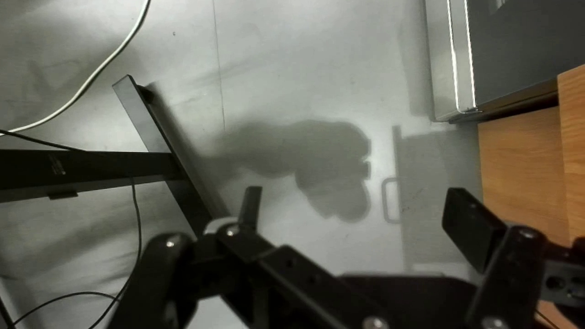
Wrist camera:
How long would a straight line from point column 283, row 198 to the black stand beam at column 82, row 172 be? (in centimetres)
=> 53.9 centimetres
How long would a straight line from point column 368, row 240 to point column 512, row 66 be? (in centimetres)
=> 63.8 centimetres
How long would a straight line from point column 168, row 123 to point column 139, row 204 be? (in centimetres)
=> 28.5 centimetres
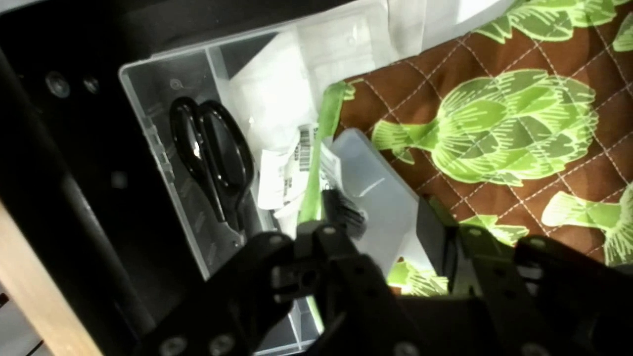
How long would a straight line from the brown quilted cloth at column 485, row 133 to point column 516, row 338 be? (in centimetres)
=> 11.8 centimetres
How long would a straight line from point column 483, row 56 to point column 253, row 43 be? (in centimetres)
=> 11.7 centimetres
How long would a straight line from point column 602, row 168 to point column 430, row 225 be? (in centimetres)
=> 9.2 centimetres
